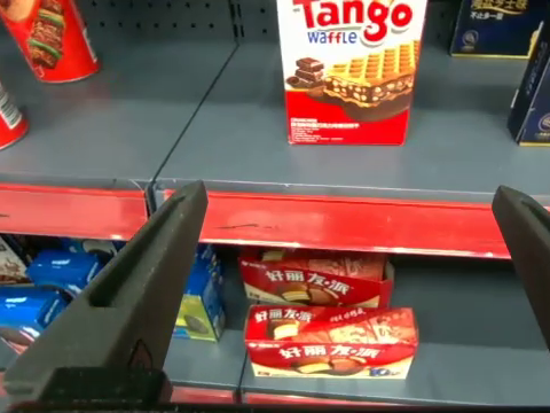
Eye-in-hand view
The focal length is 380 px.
**Which object, the wafer box at 348,39 or the shelf board at 484,365, has more distance to the camera?**
shelf board

**Give an estimate of the distance between the orange box at 308,342 and the can at 44,22. Measure in millimetres. Leave out the unit.**
475

**How long is the orange box at 308,342, as best you can tell? Measure in millimetres. Leave out the unit.**
236

